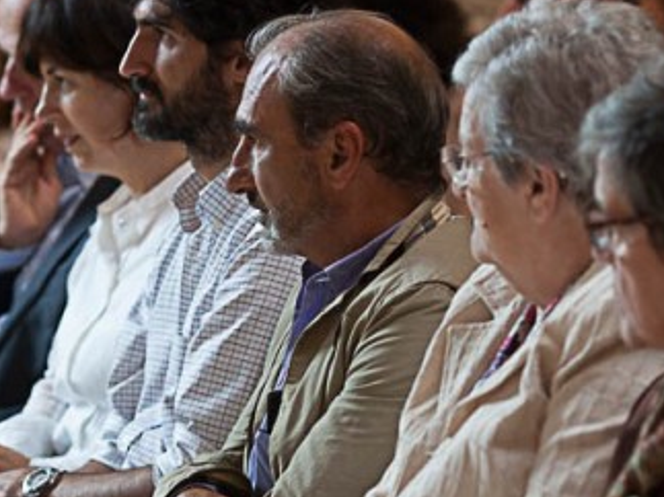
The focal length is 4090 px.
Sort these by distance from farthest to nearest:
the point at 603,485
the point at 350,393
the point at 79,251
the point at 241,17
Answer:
the point at 79,251 → the point at 241,17 → the point at 350,393 → the point at 603,485

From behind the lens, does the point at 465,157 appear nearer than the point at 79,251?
Yes

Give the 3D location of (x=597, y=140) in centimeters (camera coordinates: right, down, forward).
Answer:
(25, -10, 383)

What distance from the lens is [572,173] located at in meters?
4.31

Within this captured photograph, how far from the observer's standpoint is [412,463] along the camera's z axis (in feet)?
14.9

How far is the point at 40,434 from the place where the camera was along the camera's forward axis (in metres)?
6.56

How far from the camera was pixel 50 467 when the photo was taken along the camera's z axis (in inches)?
239

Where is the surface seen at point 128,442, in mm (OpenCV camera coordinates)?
(-291, 278, 5851)

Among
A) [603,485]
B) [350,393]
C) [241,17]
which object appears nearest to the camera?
[603,485]

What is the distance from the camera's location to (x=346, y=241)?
204 inches

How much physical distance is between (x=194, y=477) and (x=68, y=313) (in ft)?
4.86

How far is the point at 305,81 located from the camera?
5.14 meters

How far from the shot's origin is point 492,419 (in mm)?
4247

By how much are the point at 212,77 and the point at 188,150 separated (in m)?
0.15

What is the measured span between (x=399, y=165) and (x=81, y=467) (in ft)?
3.27

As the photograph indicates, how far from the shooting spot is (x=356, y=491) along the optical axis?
4.84 m

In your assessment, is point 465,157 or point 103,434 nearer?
point 465,157

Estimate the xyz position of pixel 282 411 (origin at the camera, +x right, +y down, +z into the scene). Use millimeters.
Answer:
(-62, 204, 5106)

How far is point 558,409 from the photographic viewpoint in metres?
4.14

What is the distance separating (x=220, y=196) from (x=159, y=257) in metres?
0.28

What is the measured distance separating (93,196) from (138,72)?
4.08ft

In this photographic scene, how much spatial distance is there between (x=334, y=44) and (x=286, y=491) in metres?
0.62

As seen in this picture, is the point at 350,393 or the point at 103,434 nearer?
the point at 350,393
